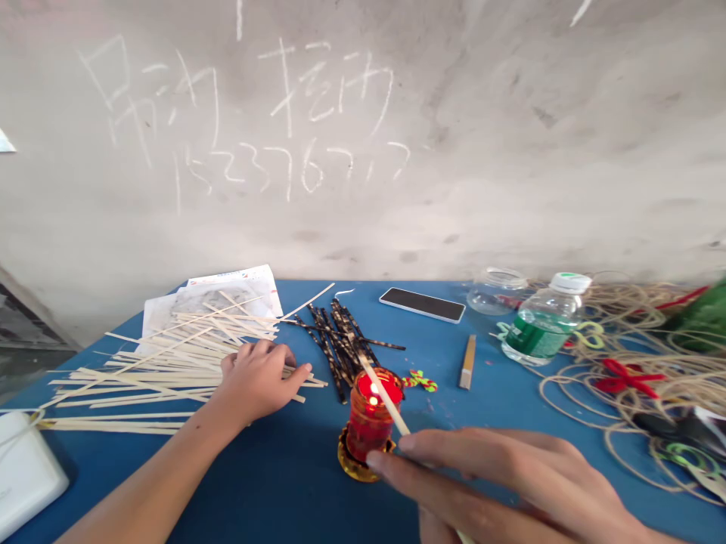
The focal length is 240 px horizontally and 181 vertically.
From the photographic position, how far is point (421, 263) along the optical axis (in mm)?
673

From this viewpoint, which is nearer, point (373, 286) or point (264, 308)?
point (264, 308)

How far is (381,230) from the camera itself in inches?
23.99

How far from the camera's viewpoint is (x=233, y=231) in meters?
0.58

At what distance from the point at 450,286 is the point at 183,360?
0.60 m

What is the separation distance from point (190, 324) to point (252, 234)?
0.33 m

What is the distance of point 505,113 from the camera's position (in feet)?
1.54

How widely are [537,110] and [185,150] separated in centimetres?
69.1

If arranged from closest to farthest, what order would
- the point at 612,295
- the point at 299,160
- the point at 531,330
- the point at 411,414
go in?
the point at 411,414, the point at 531,330, the point at 299,160, the point at 612,295

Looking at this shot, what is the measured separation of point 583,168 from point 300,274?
687mm

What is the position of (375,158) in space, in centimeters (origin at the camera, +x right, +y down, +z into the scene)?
(2.4, -31.4, 50.3)

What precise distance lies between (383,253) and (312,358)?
0.40 m

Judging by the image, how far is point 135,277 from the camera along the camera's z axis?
629 millimetres

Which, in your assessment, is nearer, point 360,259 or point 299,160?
point 299,160

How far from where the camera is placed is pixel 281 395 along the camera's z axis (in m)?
0.26

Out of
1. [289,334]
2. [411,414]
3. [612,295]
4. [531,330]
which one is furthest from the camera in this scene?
[612,295]

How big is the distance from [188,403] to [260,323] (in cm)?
19.1

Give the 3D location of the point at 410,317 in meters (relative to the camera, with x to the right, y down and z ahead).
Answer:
(0.092, 0.121, 0.498)

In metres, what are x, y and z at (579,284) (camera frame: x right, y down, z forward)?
(0.257, 0.020, 0.332)

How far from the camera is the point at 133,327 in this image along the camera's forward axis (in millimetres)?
401

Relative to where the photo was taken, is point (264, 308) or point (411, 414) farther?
point (264, 308)

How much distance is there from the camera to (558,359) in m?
0.42

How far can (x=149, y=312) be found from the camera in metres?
0.45
